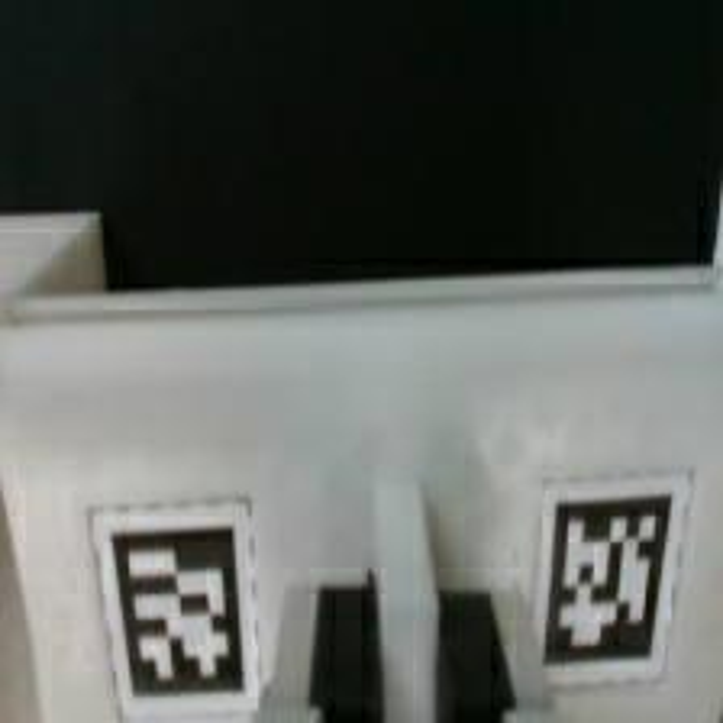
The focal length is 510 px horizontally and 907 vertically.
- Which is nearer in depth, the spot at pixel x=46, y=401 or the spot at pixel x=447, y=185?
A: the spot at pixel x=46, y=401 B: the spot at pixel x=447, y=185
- A
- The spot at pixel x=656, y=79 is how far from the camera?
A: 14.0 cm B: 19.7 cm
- A
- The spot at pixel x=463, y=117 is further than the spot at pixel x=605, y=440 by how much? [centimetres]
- 2.3 cm
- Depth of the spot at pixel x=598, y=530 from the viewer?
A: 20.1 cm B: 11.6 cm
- B
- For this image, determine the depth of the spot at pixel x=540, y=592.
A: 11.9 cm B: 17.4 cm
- A
